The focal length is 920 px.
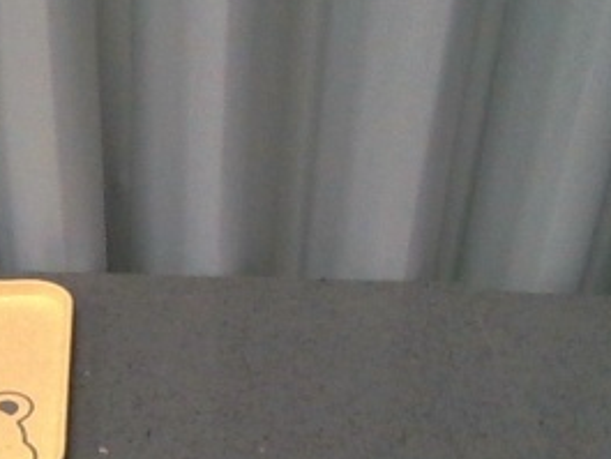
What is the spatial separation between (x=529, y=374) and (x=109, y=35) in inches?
14.69

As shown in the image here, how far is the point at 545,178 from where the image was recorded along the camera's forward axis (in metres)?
0.724

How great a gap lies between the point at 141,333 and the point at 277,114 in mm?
195

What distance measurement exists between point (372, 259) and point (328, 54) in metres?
0.162

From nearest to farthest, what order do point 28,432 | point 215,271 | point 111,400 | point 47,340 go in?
point 28,432
point 111,400
point 47,340
point 215,271

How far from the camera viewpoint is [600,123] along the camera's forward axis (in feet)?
2.287

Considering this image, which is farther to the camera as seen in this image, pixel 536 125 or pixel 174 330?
pixel 536 125

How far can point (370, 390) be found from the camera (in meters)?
0.593

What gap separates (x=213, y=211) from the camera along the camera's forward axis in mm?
699

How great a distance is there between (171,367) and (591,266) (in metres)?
0.361

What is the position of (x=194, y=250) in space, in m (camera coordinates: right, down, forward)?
(-0.088, 0.016, 0.721)

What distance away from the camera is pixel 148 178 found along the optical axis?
2.332 feet

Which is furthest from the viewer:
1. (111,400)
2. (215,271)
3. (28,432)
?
(215,271)

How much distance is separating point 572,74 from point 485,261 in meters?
0.163

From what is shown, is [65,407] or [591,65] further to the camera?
[591,65]

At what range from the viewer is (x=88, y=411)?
0.543m

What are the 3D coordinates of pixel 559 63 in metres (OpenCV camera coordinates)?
(0.174, -0.115, 0.691)

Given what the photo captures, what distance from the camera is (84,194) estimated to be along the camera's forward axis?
69.1 cm

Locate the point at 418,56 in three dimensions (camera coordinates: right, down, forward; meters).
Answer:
(0.074, -0.117, 0.660)

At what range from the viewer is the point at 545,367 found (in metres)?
0.637

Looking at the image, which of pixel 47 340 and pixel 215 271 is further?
pixel 215 271

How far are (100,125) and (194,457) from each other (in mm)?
282

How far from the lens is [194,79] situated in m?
0.661
